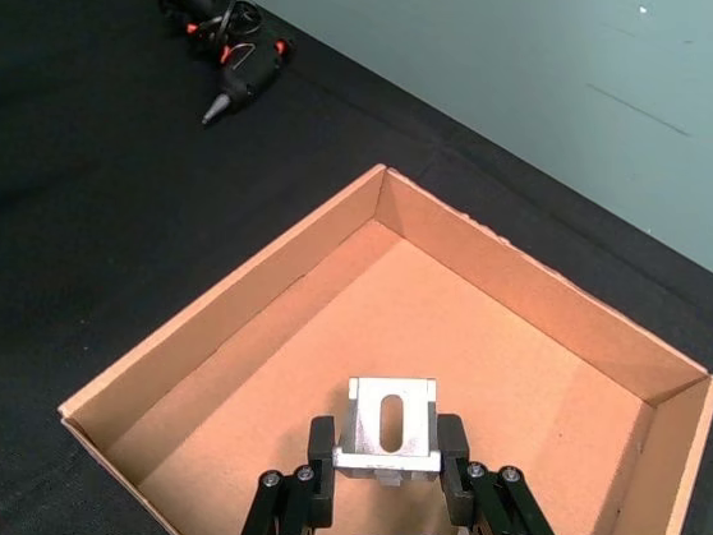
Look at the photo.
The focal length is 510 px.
1. Let me know the depth of the spot at pixel (248, 132).
Options: 1533 millimetres | 349 millimetres | 731 millimetres
349 millimetres
2. Need depth of the spot at pixel (290, 423) from the camera.
Options: 225 millimetres | 340 millimetres
225 millimetres
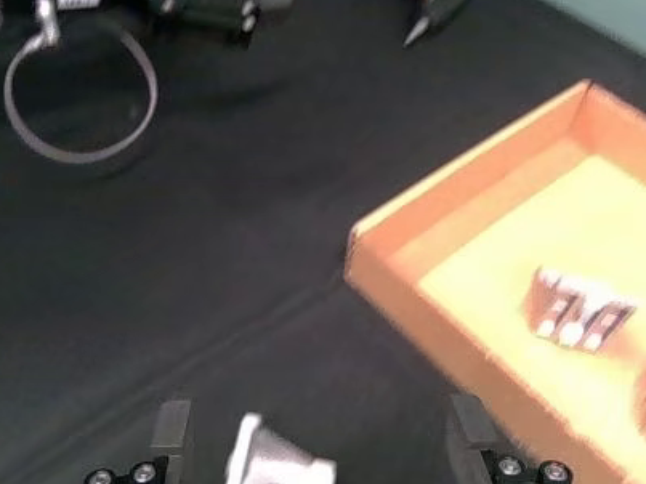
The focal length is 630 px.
3. Let me know the depth of the spot at pixel (40, 133).
Options: 384 millimetres | 191 millimetres
384 millimetres
4. Need depth of the spot at pixel (16, 425) from the camera.
Options: 642 millimetres | 273 millimetres | 418 millimetres | 984 millimetres
273 millimetres
